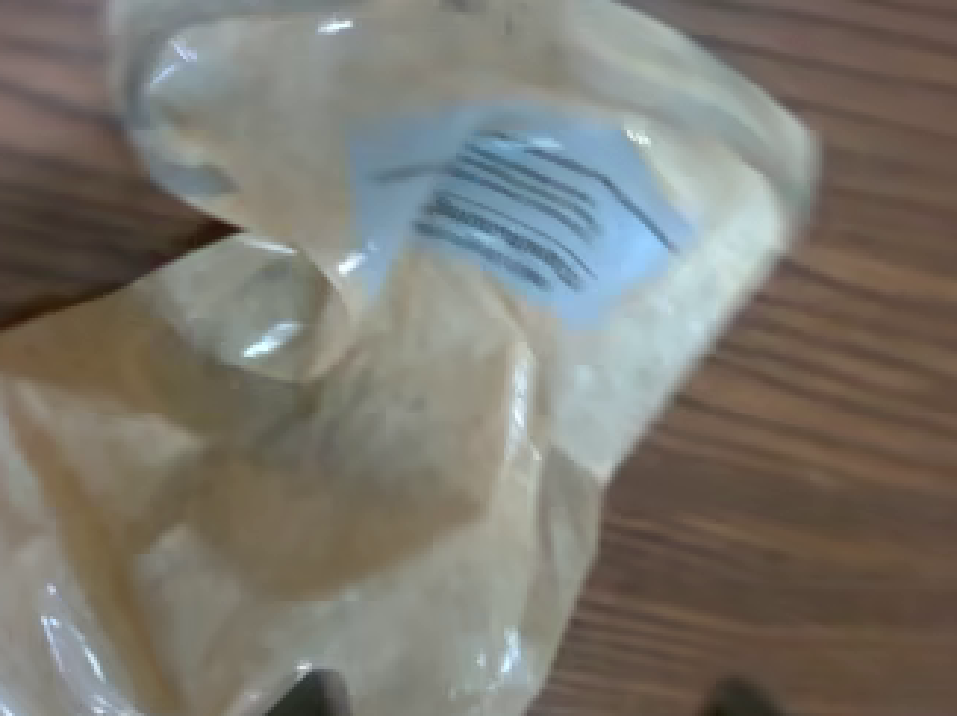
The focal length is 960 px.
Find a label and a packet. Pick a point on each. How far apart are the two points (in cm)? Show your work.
Label: pixel (510, 187), depth ≈ 15.7 cm
Packet: pixel (237, 481), depth ≈ 15.6 cm
Difference across the image ≈ 6.6 cm
Depth difference = 15.7 - 15.6 = 0.1 cm
Straight-line distance = √(difference across the image² + depth difference²) = √(6.6² + 0.1²) = 6.6 cm
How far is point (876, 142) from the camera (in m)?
0.216
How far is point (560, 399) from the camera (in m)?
0.174
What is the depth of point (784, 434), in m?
0.227
